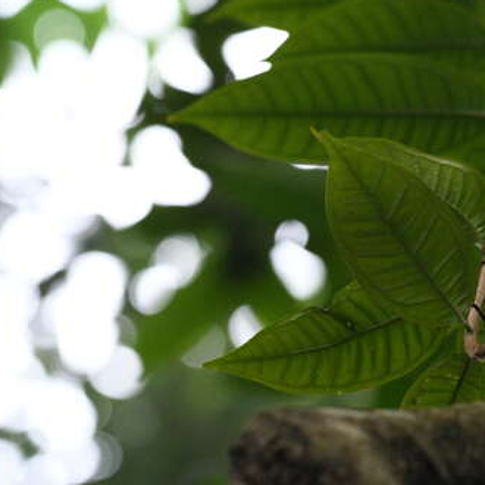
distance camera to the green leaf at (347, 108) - 579 mm
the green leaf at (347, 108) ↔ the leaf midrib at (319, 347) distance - 110 mm
